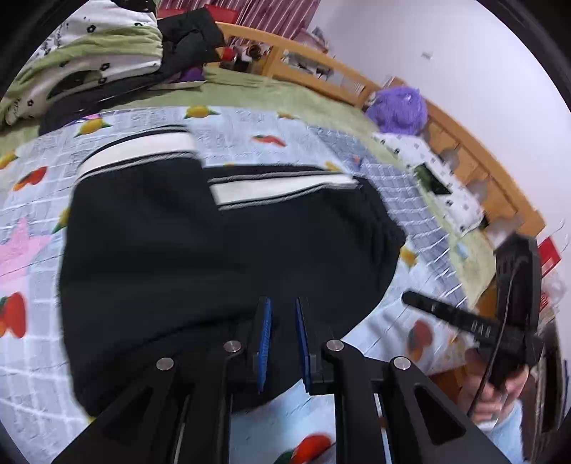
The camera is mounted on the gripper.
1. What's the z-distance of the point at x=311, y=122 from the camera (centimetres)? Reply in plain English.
The depth of the point at x=311, y=122 is 65.1 cm.
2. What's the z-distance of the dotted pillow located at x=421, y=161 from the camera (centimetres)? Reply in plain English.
The depth of the dotted pillow located at x=421, y=161 is 86.0 cm.
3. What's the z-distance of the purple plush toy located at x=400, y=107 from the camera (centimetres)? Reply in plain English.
The depth of the purple plush toy located at x=400, y=107 is 93.5 cm.
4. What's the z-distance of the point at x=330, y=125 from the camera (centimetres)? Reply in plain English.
The depth of the point at x=330, y=125 is 72.4 cm.
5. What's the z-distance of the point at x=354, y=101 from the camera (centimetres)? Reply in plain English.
The depth of the point at x=354, y=101 is 112.4 cm.
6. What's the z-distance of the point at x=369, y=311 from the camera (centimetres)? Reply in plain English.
The depth of the point at x=369, y=311 is 26.6 cm.
